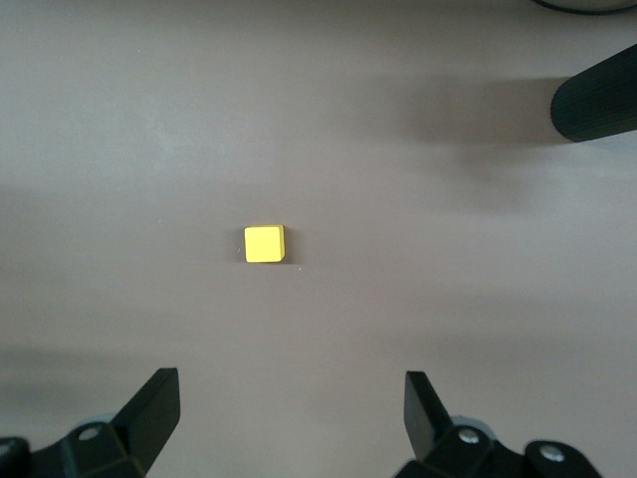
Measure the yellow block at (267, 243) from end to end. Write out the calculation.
True span ≈ 5.5 cm
Edge pixels: (245, 243), (284, 243)
Span in the image = 284 - 245 = 39 px
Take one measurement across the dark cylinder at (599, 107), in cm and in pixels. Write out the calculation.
True span ≈ 8.3 cm
Edge pixels: (591, 68), (606, 135)
Span in the image = √((606 - 591)² + (135 - 68)²) = 69 px
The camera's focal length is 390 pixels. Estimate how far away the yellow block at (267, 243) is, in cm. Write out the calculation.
Distance = focal length · true span / span in the image = 390 · 5.5 / 39 = 55.0 cm
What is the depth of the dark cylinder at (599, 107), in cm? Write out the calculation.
Distance = focal length · true span / span in the image = 390 · 8.3 / 69 = 46.9 cm
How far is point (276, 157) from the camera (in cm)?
58.2
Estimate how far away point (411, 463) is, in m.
0.091
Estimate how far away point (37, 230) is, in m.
0.604
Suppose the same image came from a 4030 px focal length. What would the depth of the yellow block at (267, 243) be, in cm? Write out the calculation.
Distance = focal length · true span / span in the image = 4030 · 5.5 / 39 = 568.3 cm
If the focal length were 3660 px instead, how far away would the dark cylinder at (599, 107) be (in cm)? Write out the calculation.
Distance = focal length · true span / span in the image = 3660 · 8.3 / 69 = 440.3 cm
